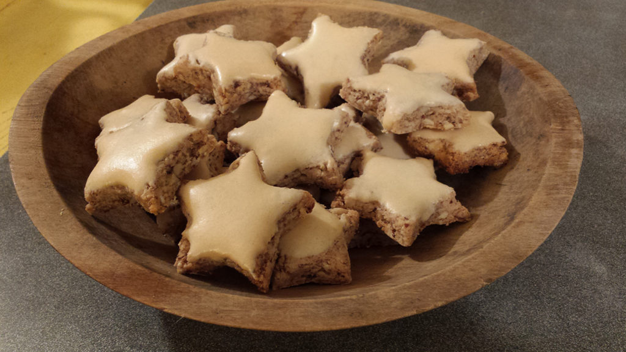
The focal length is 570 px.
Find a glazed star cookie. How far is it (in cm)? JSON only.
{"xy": [237, 222], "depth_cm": 19.6}
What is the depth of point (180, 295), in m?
0.181
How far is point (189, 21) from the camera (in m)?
0.293
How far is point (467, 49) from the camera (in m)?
0.265
